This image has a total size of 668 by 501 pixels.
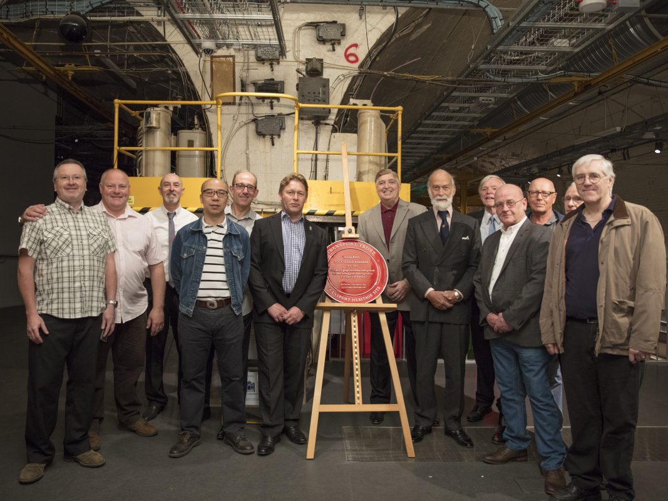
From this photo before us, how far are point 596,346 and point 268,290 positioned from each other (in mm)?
2273

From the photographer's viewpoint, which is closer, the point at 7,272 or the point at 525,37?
the point at 525,37

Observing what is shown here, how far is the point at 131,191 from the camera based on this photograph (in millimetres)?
5763

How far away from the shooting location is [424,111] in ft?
37.6

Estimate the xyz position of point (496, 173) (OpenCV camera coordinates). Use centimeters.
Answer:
(521, -249, 1611)

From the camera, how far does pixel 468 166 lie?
1807 centimetres

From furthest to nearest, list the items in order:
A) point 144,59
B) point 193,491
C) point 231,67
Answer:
point 144,59 → point 231,67 → point 193,491

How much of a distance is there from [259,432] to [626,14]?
614cm

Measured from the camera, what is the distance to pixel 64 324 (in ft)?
10.7

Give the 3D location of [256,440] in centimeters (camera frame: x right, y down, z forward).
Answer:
(-61, 150, 399)

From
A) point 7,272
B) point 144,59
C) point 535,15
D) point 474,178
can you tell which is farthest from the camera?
point 474,178

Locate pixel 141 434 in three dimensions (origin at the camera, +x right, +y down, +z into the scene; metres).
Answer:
(-1.55, 1.48, 4.07)

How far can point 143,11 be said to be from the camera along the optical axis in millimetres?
7867

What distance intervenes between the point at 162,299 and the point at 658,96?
35.0ft

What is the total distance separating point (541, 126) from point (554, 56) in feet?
18.2

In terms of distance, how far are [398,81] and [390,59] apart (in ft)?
4.35

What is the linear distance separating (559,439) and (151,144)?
5.81 m

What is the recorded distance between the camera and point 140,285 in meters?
4.01

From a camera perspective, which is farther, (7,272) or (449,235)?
(7,272)

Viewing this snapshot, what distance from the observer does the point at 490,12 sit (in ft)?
22.1

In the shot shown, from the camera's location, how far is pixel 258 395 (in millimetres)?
4210

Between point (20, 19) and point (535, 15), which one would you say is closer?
point (535, 15)

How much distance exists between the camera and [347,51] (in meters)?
7.10
